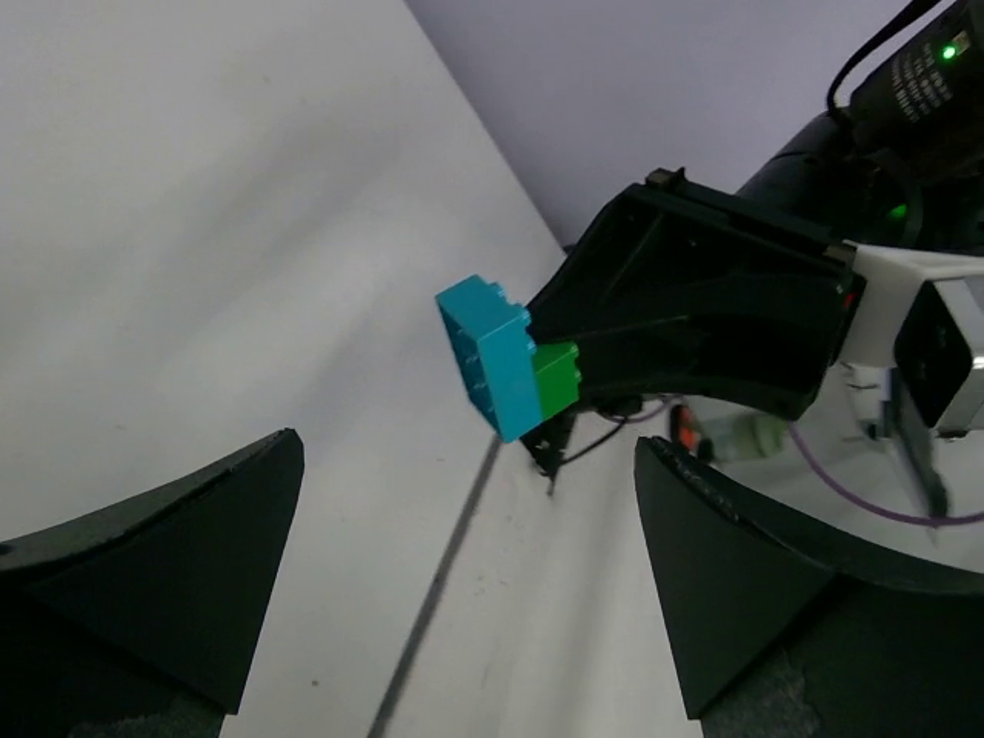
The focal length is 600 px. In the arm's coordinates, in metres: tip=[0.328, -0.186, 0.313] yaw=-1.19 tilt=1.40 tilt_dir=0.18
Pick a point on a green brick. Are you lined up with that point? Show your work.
Green brick: pixel (555, 360)
Going straight down, the gripper lands at: (80, 547)
Error right in the picture: about 0.074 m
Error up in the picture: about 0.058 m
Picture right, in the arm's axes = (cos(yaw), sin(yaw)) = (cos(-1.19), sin(-1.19)) = (0.372, -0.928)
Picture up, in the arm's axes = (-sin(yaw), cos(yaw)) = (0.928, 0.372)
Move = error right * picture right + error up * picture up = 0.074 * (0.372, -0.928) + 0.058 * (0.928, 0.372) = (0.081, -0.047) m
Target = tip + move = (0.328, -0.186) + (0.081, -0.047) = (0.409, -0.233) m
Distance to move = sqrt(0.081^2 + (-0.047)^2) = 0.094 m
Lined up (within 0.02 m)? 0.094 >= 0.02, so no
